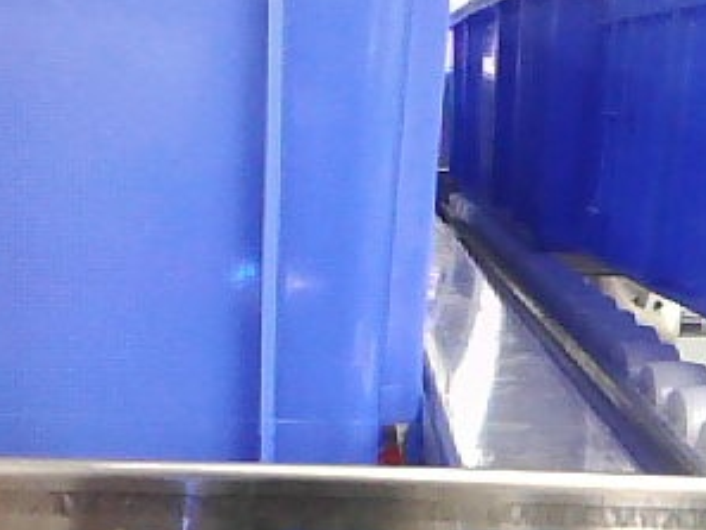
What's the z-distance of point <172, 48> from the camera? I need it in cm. 22.3 cm
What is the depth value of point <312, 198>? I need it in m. 0.232 m
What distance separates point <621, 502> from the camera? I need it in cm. 23.2 cm
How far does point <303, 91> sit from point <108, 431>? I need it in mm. 79 mm
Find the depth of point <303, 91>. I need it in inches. 8.9 in
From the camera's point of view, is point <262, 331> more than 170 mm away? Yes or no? Yes
